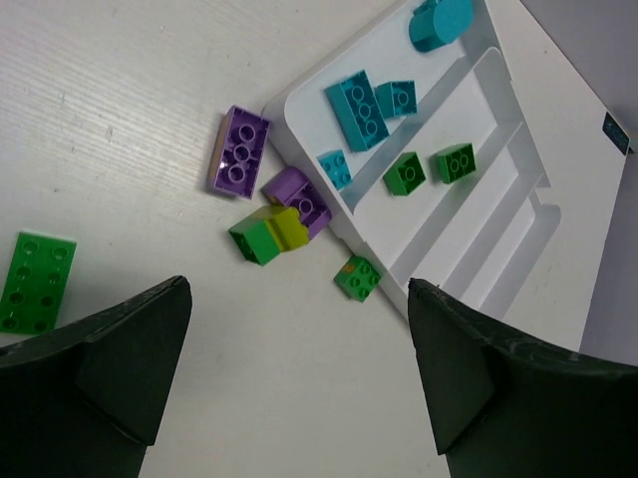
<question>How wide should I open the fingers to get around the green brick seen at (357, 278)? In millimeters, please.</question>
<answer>The green brick seen at (357, 278): about 35 mm.</answer>
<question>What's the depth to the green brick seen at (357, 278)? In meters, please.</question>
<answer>The camera is 0.364 m from the green brick seen at (357, 278).</answer>
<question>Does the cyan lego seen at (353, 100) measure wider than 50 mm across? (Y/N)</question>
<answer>N</answer>
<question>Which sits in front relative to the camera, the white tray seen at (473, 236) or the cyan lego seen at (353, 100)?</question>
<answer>The cyan lego is closer.</answer>
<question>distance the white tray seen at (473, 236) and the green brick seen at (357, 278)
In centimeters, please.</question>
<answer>Straight line: 19.9 cm.</answer>
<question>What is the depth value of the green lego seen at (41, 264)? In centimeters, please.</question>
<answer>Its depth is about 24.5 cm.</answer>
